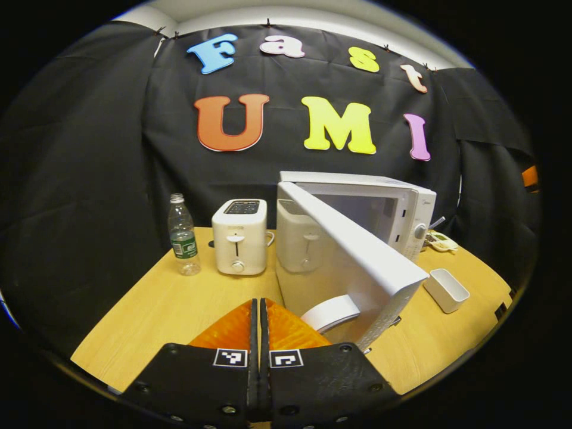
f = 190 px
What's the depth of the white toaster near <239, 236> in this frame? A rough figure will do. 41 centimeters
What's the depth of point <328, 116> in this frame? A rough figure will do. 77 centimeters
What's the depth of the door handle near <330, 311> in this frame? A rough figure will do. 11 centimeters
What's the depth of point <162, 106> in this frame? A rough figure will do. 59 centimeters
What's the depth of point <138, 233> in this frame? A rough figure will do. 65 centimeters
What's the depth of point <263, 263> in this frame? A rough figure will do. 46 centimeters
